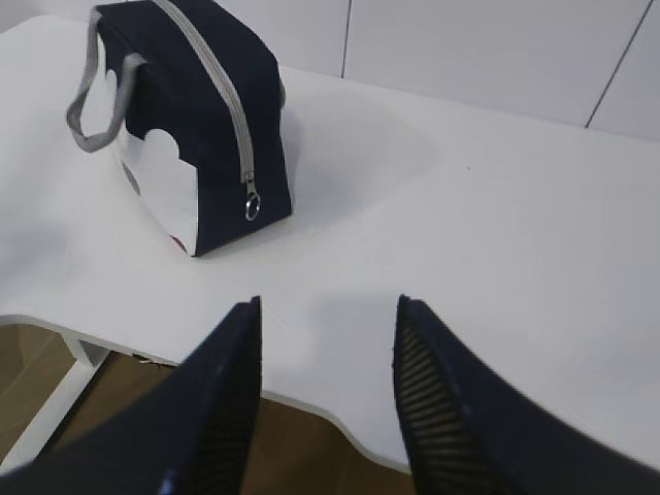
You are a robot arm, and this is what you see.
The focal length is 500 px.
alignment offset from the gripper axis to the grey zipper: 9.9 centimetres left, 2.1 centimetres up
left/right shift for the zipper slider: 7.2 centimetres left
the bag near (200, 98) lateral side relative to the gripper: Left
